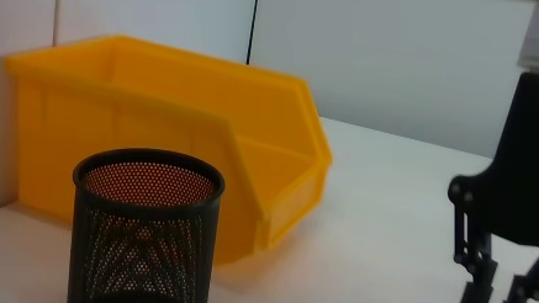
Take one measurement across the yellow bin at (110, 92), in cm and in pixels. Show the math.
True size ≈ 23.9 cm
Opposite edges: (17, 112), (324, 185)
Apparent size = √((324 − 17)² + (185 − 112)²) = 316 px
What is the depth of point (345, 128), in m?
0.897
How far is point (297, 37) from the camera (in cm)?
96.6
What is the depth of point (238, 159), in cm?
48.5
